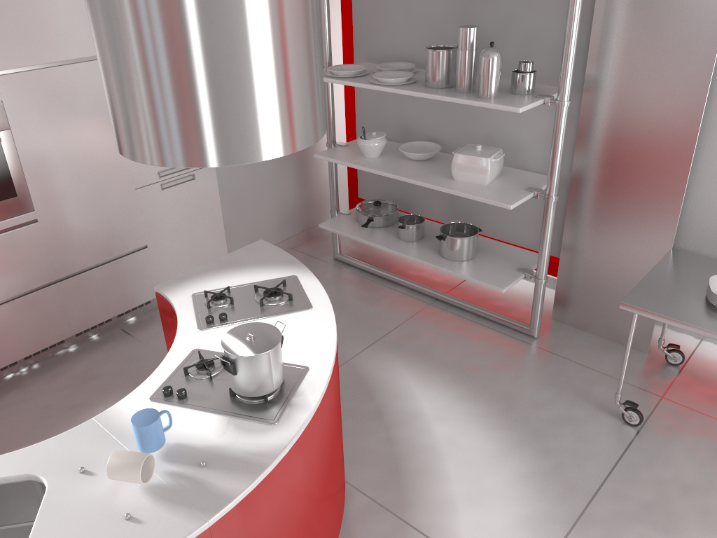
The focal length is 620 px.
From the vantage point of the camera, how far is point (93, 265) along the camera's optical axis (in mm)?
3754

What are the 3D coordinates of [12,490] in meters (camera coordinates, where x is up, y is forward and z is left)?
(-0.63, 1.77, 0.98)

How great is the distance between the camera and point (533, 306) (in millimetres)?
3696

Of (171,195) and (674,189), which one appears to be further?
(171,195)

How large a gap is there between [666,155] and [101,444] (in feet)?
9.41

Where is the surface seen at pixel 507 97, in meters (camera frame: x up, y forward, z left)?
(0.89, 3.21, -0.77)

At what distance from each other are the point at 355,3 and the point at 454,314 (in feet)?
7.15

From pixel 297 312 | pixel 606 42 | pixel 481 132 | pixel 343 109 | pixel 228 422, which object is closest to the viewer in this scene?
pixel 228 422

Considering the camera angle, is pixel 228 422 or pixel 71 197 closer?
pixel 228 422

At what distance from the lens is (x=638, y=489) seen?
9.00 ft

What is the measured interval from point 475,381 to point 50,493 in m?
2.30

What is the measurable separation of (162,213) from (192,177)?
12.4 inches

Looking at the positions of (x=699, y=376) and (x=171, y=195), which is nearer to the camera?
(x=699, y=376)

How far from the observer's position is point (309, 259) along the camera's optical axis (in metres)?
4.80

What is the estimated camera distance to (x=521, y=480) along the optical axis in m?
2.81

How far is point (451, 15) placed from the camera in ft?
12.2

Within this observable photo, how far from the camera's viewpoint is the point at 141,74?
1584 mm

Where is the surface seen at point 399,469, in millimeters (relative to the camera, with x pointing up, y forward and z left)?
(-932, 2886, -190)

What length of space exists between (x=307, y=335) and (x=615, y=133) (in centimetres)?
204

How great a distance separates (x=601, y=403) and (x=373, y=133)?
82.4 inches

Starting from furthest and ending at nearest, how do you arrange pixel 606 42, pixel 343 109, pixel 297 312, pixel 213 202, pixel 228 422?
pixel 343 109
pixel 213 202
pixel 606 42
pixel 297 312
pixel 228 422

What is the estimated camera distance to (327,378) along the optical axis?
2.09 m

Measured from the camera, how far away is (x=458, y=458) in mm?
2937
